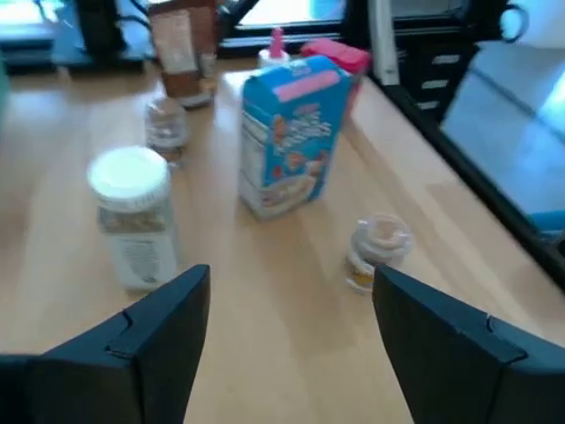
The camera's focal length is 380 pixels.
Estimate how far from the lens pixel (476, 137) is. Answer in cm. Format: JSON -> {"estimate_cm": 193.8}
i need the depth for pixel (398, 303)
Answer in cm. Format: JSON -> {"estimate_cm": 9.1}
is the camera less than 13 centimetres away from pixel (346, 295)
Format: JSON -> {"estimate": false}
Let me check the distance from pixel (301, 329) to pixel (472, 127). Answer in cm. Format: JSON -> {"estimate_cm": 202.6}
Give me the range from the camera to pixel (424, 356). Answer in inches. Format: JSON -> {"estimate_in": 3.2}
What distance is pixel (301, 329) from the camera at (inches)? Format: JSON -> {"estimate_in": 11.0}
